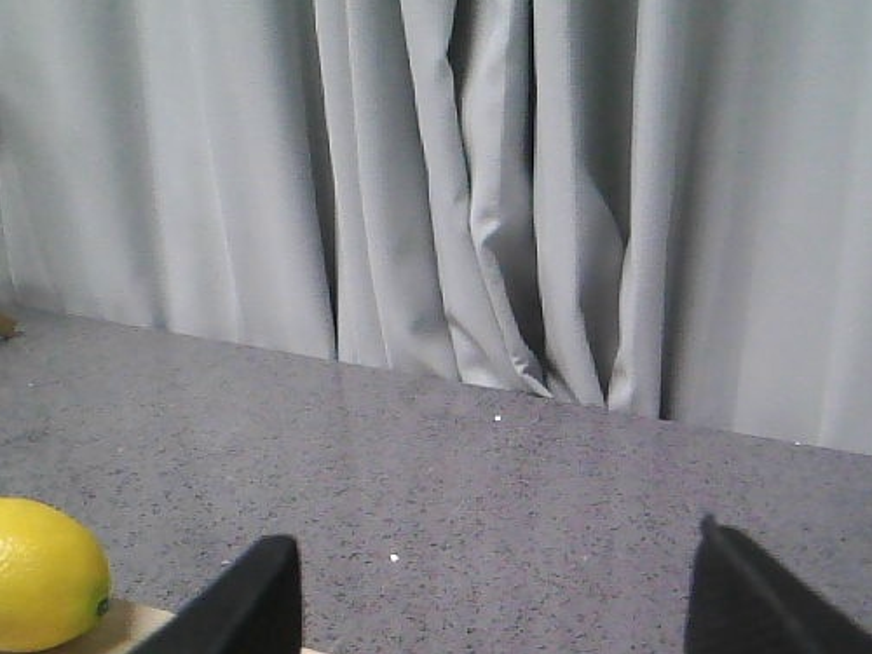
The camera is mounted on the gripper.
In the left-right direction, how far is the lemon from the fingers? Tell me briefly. Close to 198mm to the left.
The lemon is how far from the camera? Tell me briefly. Estimated at 358mm.
